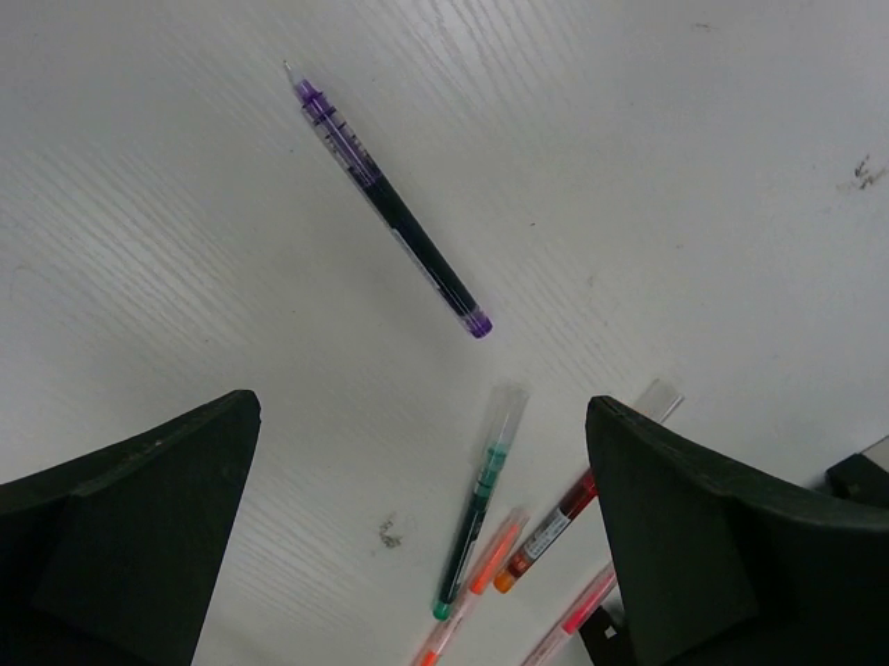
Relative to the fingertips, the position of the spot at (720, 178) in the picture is higher.
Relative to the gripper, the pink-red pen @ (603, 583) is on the right.
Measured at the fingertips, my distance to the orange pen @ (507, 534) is 16.0 cm.
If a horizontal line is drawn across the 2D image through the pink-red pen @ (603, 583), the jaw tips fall above it.
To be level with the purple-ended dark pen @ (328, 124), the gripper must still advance 9.4 cm.
